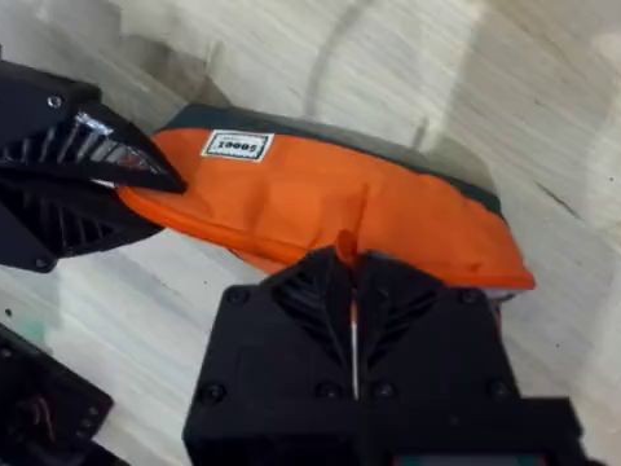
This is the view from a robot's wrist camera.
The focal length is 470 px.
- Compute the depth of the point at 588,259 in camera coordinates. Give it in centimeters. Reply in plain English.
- Around 27.2cm.
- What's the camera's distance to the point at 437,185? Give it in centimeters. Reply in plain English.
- Approximately 22.8cm.
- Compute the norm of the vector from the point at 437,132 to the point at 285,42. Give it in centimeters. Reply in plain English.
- About 10.3cm, straight-line.
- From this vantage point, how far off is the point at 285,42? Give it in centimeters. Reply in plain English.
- Somewhere near 27.4cm.
